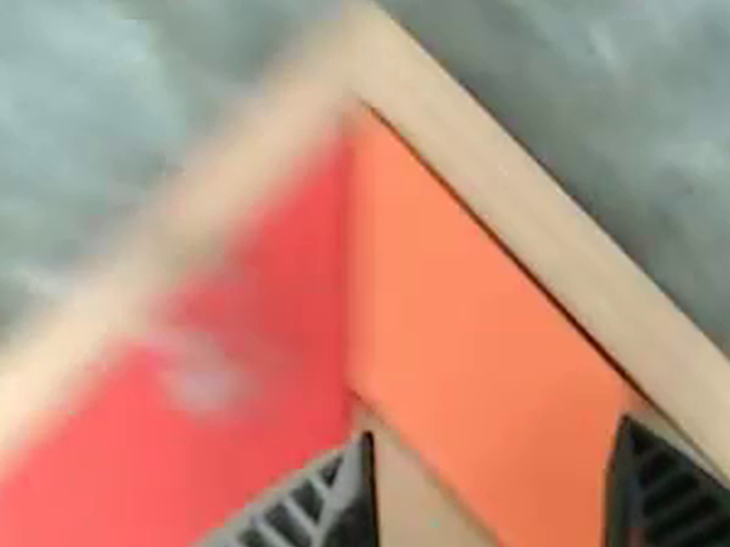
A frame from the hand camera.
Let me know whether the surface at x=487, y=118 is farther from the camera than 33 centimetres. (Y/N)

N.

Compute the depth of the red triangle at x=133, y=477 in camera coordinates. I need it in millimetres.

142 millimetres.

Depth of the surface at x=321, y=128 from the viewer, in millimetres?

142 millimetres.

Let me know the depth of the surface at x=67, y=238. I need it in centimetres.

15.4 centimetres.

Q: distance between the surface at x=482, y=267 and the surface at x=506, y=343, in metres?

0.010 metres.

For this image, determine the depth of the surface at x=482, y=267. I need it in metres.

0.137 metres.

